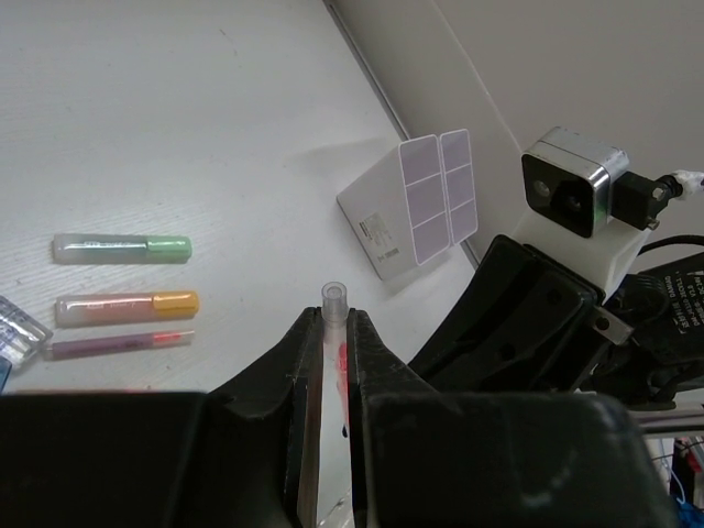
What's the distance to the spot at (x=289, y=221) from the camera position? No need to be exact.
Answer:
0.54 metres
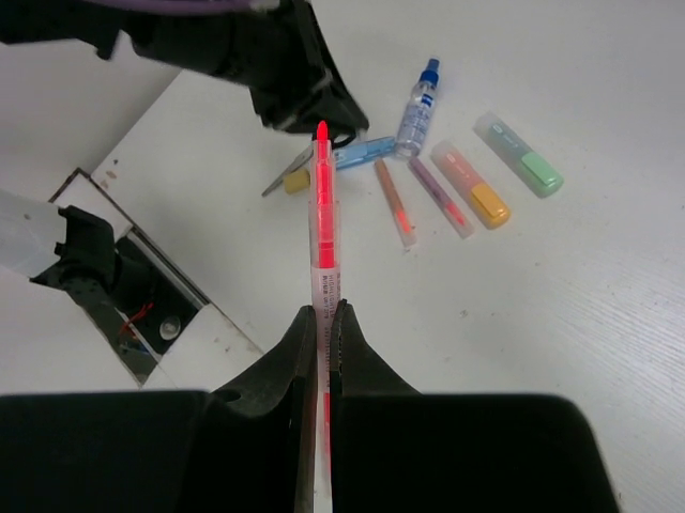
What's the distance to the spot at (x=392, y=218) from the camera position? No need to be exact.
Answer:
0.47 metres
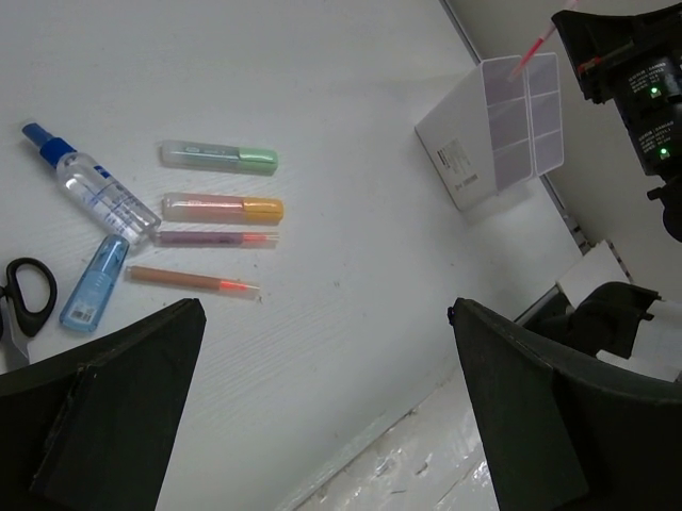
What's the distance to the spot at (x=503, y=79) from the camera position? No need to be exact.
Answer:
0.55 metres
